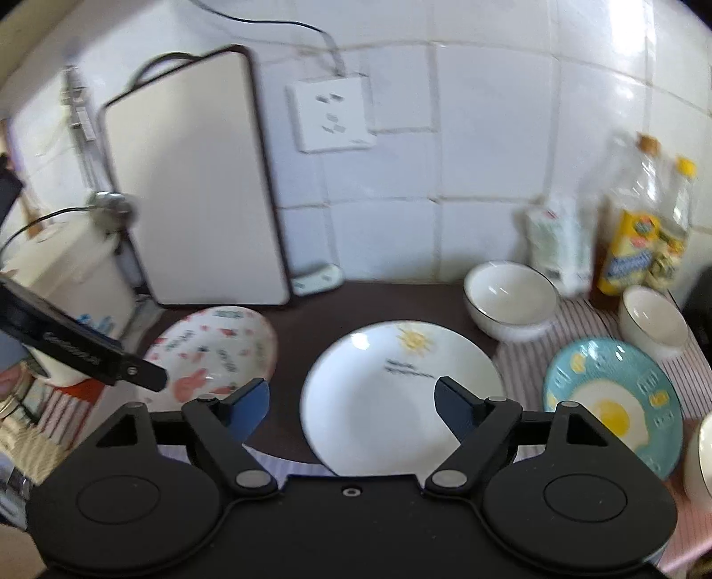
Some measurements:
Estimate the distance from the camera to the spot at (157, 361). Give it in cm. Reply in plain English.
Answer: Its depth is about 38.7 centimetres.
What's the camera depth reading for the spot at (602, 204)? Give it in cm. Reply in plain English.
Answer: Close to 34.2 centimetres.
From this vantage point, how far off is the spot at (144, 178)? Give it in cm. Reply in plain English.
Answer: It's roughly 38.2 centimetres from the lens.
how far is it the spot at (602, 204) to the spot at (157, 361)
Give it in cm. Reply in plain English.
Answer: The distance is about 65.0 centimetres.
